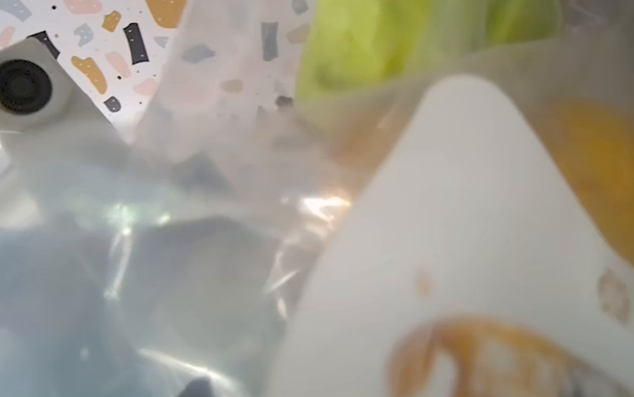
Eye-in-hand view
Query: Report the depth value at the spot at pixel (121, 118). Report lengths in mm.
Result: 743 mm, roughly.
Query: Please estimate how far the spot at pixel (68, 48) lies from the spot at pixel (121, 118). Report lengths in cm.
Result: They're about 11.0 cm apart.
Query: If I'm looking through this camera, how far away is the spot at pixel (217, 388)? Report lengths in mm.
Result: The spot at pixel (217, 388) sits about 159 mm away.
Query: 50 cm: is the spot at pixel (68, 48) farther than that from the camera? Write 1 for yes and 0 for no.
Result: 1
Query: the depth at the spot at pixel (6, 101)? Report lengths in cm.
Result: The depth is 21.0 cm.
